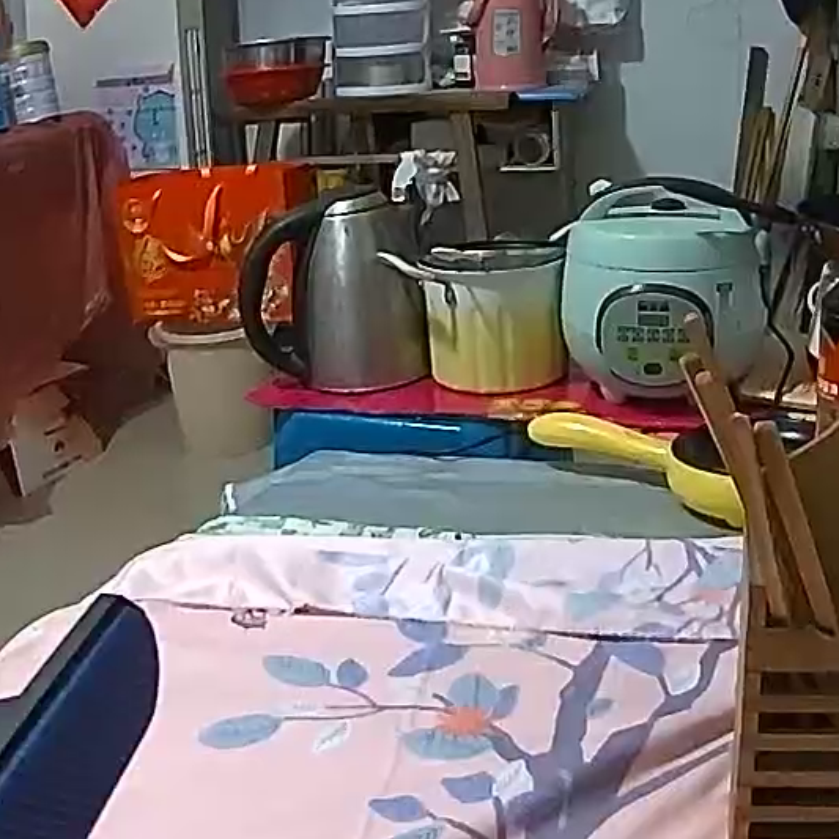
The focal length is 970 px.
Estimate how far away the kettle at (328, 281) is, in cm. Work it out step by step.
True size: about 22.3 cm
Edges: (317, 198), (343, 393)
Apparent size = sqrt((343 - 317)^2 + (393 - 198)^2) = 197 px
Distance from the camera = focal length * true size / apparent size = 970 * 22.3 / 197 = 109.8 cm
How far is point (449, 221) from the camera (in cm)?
215.0
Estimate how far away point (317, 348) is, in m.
1.08
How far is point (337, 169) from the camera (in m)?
2.22
